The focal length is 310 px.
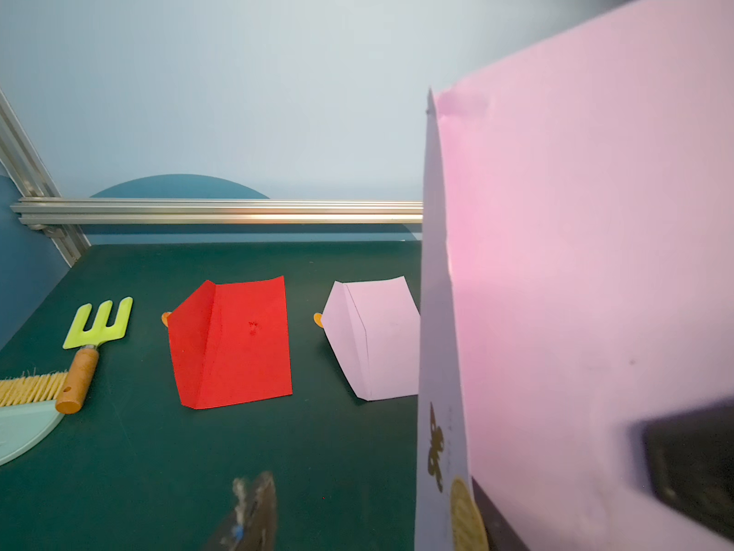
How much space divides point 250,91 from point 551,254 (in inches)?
20.08

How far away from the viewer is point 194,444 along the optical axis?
0.312 meters

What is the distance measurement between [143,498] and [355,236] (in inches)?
18.69

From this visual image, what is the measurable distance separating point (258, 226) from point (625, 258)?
22.23 inches

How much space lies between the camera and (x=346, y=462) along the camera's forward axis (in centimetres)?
31.0

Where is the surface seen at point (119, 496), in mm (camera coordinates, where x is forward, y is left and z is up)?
(272, 235, -195)

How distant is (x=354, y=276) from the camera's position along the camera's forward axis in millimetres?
533

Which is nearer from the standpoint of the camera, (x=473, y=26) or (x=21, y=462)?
(x=21, y=462)

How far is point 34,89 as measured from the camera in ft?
1.427

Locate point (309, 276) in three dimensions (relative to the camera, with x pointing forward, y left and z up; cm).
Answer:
(52.5, 9.9, -0.4)

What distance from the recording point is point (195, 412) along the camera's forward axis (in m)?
0.338

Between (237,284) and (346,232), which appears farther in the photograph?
(346,232)

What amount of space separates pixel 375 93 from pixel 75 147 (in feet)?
1.529

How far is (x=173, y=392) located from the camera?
35.3 centimetres

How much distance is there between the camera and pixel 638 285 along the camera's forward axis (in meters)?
0.094

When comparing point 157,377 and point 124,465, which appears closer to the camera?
point 124,465

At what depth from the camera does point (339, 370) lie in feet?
1.284

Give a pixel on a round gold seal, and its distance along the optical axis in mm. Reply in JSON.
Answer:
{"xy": [464, 514], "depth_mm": 67}
